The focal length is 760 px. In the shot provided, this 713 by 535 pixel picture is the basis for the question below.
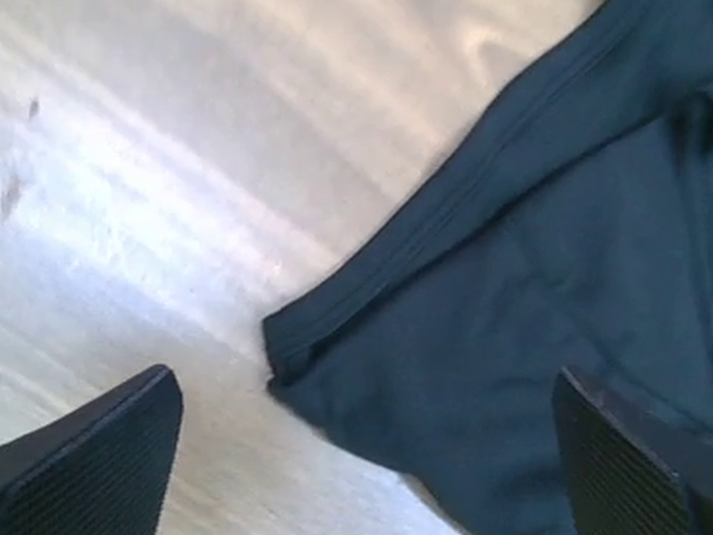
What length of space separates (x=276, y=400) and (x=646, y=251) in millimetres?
142

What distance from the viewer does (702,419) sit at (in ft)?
0.88

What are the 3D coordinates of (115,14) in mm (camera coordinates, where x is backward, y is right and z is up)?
(-229, -71, 75)

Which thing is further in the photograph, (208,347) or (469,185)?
(469,185)

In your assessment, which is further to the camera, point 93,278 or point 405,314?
point 405,314

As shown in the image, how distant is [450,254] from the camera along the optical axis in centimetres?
24.9

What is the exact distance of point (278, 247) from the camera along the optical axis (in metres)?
0.24

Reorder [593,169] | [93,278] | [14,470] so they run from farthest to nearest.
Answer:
[593,169] > [93,278] > [14,470]

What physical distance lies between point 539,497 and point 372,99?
0.14 meters

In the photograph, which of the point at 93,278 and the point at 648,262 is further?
the point at 648,262

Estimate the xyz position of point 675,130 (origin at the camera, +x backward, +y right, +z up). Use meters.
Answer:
(-0.278, 0.119, 0.051)

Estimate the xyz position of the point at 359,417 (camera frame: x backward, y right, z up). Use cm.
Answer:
(-23.6, 0.1, -4.7)

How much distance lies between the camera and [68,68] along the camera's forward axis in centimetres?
22.4

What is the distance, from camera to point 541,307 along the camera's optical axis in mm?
256

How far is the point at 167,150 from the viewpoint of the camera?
230 mm

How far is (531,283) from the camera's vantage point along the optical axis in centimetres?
25.5

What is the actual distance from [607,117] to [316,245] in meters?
0.12

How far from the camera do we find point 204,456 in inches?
8.81

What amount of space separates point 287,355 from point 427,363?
4.5 cm

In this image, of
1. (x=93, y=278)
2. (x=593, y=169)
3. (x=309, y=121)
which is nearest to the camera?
(x=93, y=278)

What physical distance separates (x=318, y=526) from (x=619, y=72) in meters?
0.19

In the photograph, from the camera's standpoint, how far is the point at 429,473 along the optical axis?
240mm

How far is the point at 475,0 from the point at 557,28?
32 mm
